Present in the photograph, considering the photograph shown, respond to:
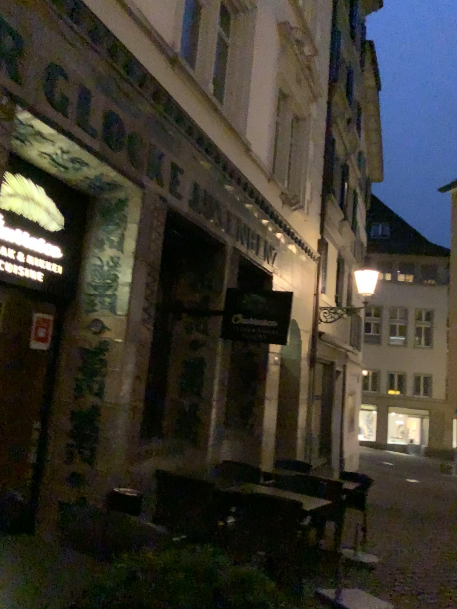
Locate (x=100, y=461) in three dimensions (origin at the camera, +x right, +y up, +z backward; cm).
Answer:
(-106, -136, -417)

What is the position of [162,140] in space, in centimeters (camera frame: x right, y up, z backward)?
(-62, 148, -471)

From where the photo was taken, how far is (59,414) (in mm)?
4203

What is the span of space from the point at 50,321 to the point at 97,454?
1.21 m

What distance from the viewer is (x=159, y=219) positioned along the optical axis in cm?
471

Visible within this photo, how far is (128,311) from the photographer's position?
4.20 m

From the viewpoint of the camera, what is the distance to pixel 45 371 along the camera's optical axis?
436 cm

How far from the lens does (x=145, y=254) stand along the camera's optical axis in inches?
174

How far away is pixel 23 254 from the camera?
12.4ft

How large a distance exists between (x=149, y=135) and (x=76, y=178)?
942 millimetres

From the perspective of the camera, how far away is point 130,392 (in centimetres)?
420

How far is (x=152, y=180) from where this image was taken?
459 centimetres

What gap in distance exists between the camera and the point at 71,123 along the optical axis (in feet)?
11.8

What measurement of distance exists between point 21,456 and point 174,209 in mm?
2634

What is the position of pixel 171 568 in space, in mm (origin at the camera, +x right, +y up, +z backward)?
(-150, -725, -1345)
